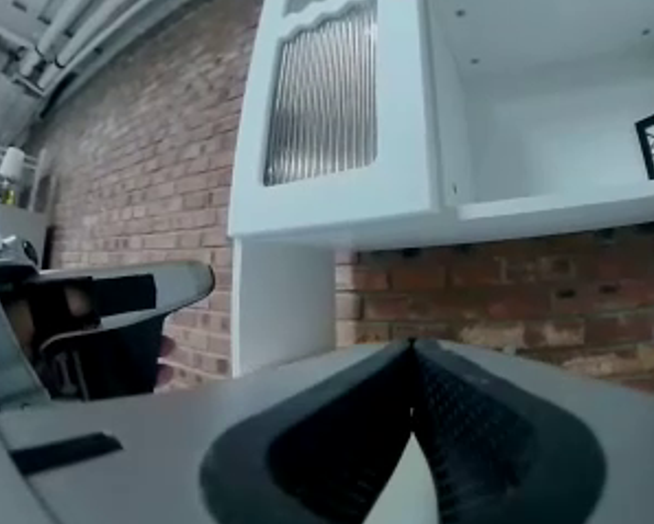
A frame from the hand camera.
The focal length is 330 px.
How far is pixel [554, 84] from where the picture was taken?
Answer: 42.5 centimeters
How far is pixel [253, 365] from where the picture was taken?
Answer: 47.9 centimeters
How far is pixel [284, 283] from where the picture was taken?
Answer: 53.5 centimeters
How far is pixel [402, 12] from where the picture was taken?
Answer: 31.1 centimeters
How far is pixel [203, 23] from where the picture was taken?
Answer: 118.8 centimeters
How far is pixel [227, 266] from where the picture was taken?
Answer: 92.3 centimeters
